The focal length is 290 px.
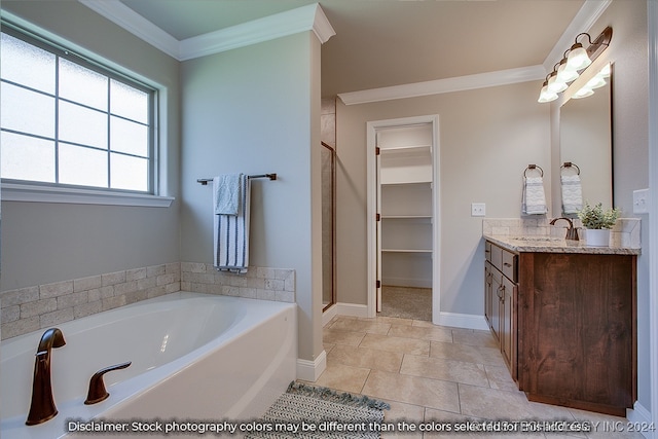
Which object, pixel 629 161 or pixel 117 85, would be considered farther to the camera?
pixel 117 85

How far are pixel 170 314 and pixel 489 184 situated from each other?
285cm

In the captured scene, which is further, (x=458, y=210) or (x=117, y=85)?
(x=458, y=210)

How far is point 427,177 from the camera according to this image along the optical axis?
4.22 m

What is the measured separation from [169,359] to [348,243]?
1.94 m

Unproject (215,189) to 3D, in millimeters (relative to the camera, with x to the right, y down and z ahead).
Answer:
(-805, -211, 2043)

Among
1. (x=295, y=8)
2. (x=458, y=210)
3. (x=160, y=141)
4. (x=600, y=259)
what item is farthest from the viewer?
(x=458, y=210)

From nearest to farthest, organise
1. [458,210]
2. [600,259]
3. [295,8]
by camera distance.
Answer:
1. [600,259]
2. [295,8]
3. [458,210]

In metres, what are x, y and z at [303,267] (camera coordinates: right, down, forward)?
(-0.17, 0.32, 1.93)

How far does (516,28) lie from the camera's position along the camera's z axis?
2.05 metres

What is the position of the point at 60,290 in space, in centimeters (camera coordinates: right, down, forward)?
(-147, 39, 158)

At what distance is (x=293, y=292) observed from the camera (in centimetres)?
194

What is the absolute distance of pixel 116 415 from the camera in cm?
87

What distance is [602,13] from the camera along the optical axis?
5.85 ft

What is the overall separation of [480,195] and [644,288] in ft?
4.72

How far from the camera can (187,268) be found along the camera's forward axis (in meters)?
2.26

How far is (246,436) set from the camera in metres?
1.37

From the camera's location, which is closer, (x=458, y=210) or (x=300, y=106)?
(x=300, y=106)

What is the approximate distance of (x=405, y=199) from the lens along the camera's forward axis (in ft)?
14.8

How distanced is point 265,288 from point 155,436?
1.09 metres

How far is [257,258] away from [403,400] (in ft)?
4.16

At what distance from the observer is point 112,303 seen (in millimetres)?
1825

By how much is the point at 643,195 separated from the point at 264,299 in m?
2.21
